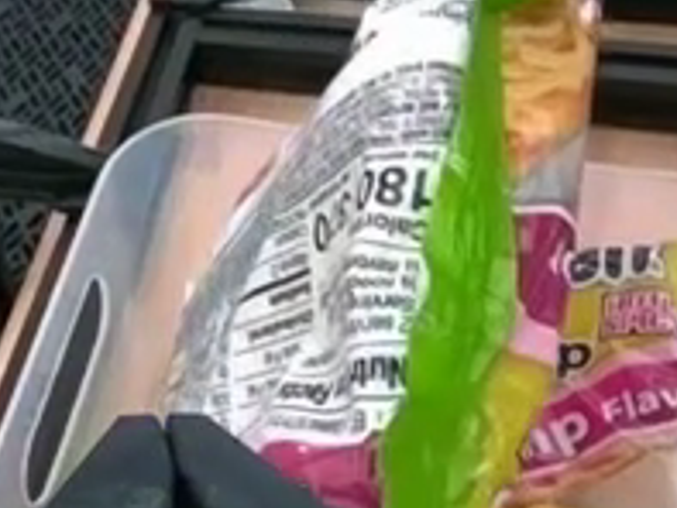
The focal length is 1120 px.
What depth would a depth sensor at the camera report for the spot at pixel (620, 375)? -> About 23.3 centimetres
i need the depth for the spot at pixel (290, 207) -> About 16.3 centimetres
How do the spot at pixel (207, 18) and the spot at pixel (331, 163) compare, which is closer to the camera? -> The spot at pixel (331, 163)
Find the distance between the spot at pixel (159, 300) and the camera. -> About 32.7 centimetres
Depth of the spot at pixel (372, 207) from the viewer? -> About 15.0 centimetres
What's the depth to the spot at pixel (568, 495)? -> About 21.9 centimetres
